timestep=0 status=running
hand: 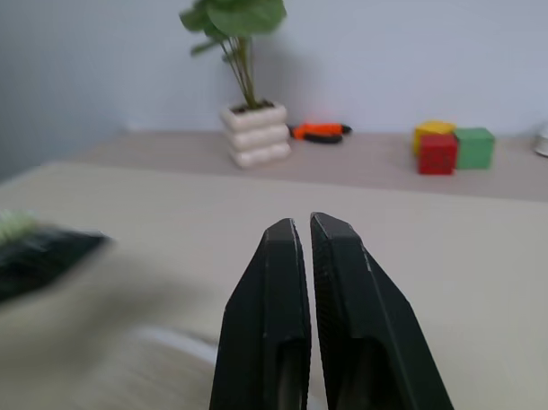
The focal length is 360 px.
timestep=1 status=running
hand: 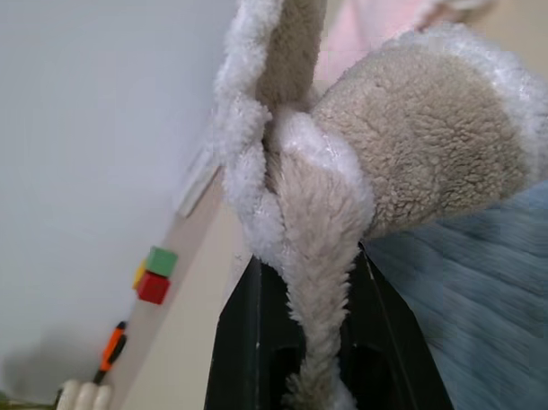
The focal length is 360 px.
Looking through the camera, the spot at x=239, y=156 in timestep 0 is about fifty-two centimetres away.
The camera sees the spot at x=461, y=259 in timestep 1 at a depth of eleven centimetres.
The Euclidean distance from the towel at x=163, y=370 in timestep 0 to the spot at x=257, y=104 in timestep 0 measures forty-one centimetres.
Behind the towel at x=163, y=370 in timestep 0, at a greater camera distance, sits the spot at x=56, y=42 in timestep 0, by fifty-six centimetres.
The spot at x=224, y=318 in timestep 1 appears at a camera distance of six centimetres.
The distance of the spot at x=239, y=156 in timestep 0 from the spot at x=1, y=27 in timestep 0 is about seventy-four centimetres.
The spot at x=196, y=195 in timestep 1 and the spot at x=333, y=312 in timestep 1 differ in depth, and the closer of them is the spot at x=333, y=312 in timestep 1.
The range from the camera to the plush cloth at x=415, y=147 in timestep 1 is seven centimetres.
